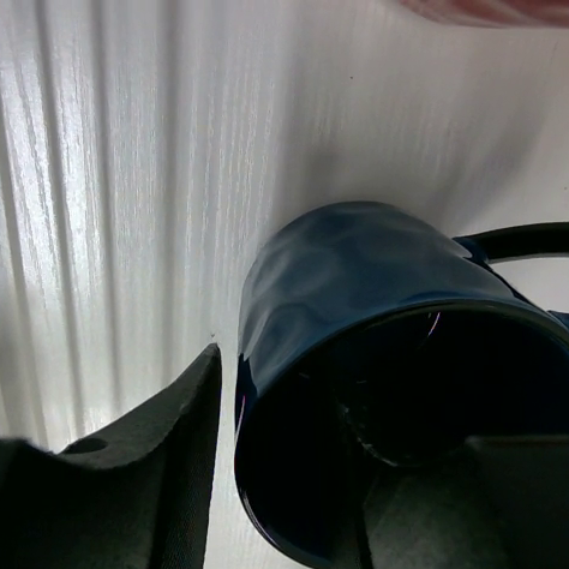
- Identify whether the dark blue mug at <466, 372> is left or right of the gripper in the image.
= right
